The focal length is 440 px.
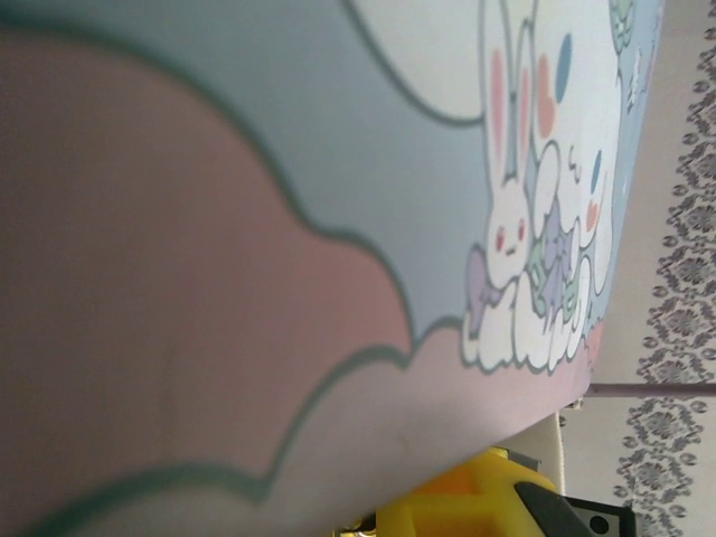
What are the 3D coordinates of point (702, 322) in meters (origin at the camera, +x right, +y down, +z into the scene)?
(0.392, 0.056, 0.486)

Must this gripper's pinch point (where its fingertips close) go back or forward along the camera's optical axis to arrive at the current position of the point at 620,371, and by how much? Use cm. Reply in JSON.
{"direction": "forward", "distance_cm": 42.4}

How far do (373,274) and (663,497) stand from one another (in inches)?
24.33

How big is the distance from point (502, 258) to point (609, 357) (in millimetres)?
544

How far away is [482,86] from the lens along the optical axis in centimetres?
6.1

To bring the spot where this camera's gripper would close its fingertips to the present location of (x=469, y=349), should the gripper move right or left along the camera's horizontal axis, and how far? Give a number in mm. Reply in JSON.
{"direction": "right", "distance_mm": 18}

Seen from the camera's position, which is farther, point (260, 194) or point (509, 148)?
point (509, 148)

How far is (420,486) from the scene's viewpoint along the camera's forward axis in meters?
0.067

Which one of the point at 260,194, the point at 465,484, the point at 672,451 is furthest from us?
the point at 672,451

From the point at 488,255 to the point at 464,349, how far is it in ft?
0.050

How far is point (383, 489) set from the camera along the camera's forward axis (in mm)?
63

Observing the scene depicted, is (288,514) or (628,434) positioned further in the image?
(628,434)

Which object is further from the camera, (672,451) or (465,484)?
(672,451)

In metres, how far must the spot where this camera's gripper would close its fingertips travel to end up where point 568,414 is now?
0.539

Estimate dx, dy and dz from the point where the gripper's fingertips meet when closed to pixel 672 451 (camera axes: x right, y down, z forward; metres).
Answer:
(0.362, 0.168, 0.396)

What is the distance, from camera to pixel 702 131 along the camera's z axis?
49.6 cm

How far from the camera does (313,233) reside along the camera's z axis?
45mm

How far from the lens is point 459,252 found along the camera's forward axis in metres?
0.063

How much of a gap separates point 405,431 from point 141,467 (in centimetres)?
3.5

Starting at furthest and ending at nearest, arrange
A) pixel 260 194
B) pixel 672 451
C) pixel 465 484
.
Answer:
pixel 672 451 > pixel 465 484 > pixel 260 194

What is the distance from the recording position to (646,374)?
50.6 centimetres

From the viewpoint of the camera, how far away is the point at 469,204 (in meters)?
0.063

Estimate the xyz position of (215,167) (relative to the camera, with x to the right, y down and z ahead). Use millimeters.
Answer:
(-12, -9, 37)

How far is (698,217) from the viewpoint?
492mm

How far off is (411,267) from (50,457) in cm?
4.1

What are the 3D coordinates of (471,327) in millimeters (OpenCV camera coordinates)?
(19, 9, 68)
